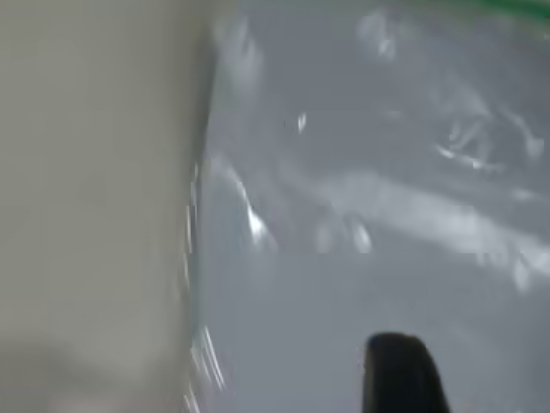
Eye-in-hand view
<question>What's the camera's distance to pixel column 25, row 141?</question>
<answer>Around 41.4 cm.</answer>
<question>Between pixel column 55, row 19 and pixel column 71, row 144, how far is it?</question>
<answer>Around 6.2 cm.</answer>
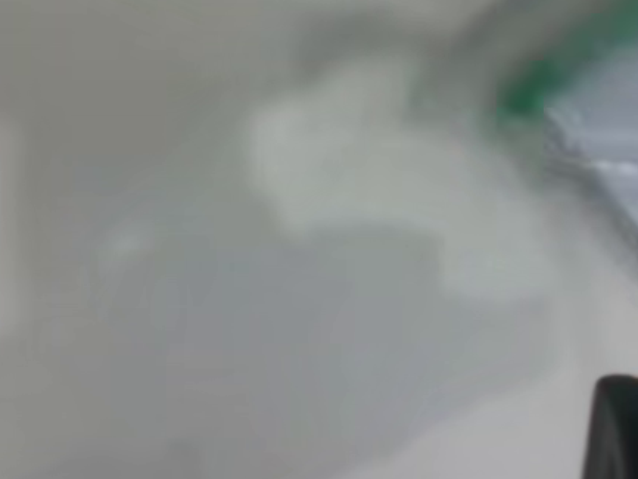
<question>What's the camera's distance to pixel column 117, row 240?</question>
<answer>Around 21.4 cm.</answer>
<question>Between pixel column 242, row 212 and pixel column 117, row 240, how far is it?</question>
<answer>Around 3.0 cm.</answer>
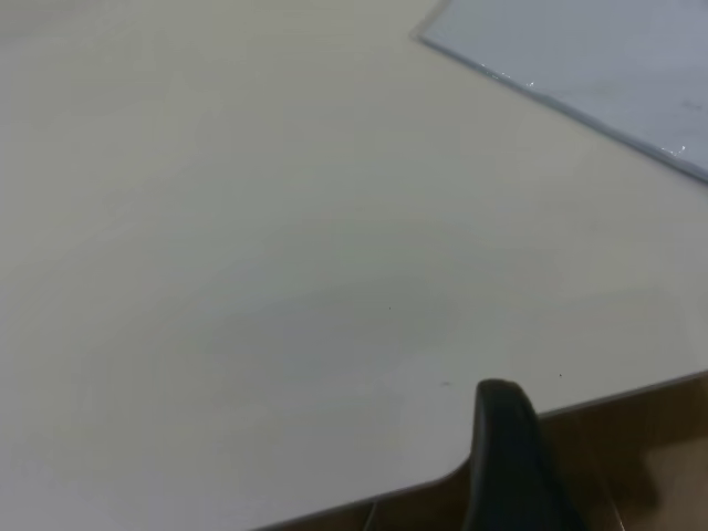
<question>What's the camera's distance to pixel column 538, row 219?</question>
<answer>Around 53.1 cm.</answer>
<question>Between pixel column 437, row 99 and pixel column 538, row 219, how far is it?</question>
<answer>Around 14.5 cm.</answer>
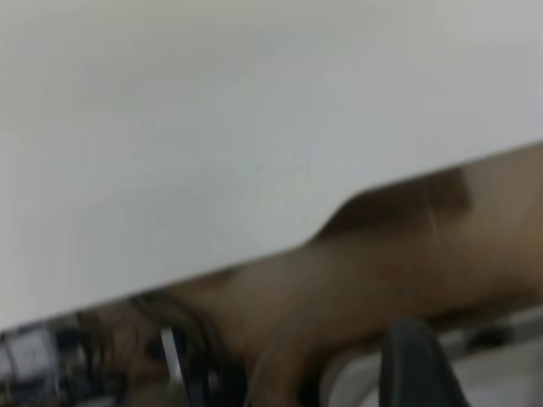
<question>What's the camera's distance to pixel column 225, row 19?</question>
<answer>Around 43.3 cm.</answer>
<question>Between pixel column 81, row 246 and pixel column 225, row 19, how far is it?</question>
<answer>Around 18.1 cm.</answer>
